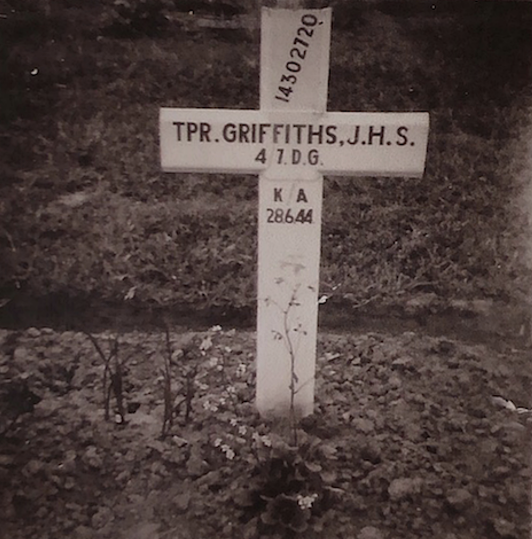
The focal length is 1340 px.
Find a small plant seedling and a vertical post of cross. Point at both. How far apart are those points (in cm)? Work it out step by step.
Small plant seedling: pixel (184, 387), depth ≈ 256.8 cm
Vertical post of cross: pixel (291, 214), depth ≈ 250.9 cm
Difference across the image ≈ 38.7 cm
Depth difference = 256.8 - 250.9 = 5.9 cm
Distance = √(difference across the image² + depth difference²) = √(38.7² + 5.9²) = 39.1 cm
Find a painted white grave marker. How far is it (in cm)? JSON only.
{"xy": [293, 185], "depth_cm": 250.3}
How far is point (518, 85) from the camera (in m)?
2.48
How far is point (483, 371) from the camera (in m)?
2.57
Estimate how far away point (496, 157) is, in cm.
250.3
